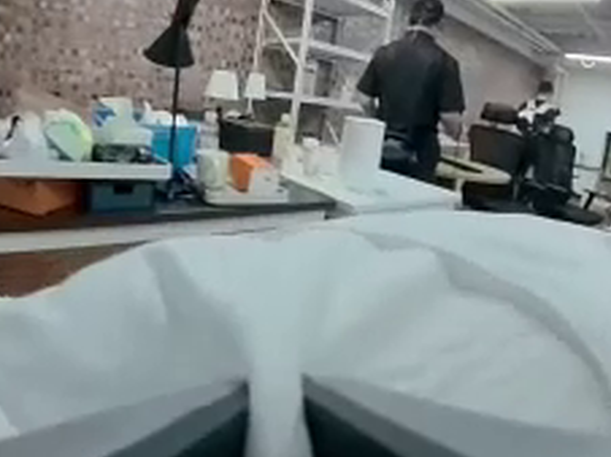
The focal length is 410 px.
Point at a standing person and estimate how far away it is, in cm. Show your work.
Position in the image: (412, 77)
Edges: (372, 103), (461, 79)
Apparent size = √((461 - 372)² + (103 - 79)²) = 92 px
Physical size ≈ 43.0 cm
Depth = focal length · physical size / apparent size = 410 · 43.0 / 92 = 191.6 cm
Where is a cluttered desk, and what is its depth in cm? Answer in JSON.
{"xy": [68, 174], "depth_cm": 75.0}
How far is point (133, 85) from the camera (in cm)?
293.0
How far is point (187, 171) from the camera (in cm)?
118.3
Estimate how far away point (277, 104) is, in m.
3.625
